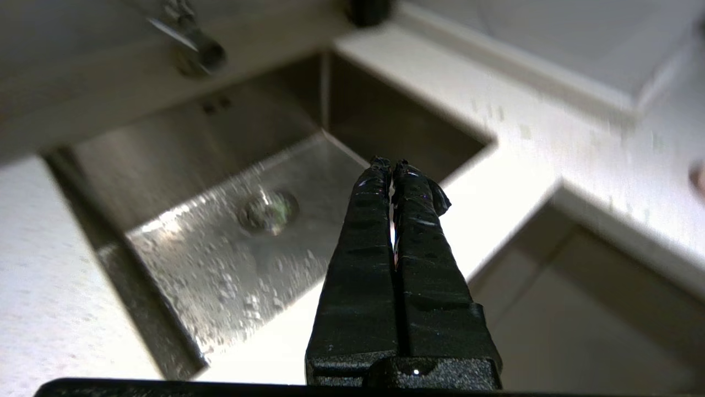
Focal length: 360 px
Q: I need the width of the drain near (270, 208).
A: roughly 10.9 cm
Q: Report the depth value at the drain near (270, 208).
A: Somewhere near 70.4 cm.
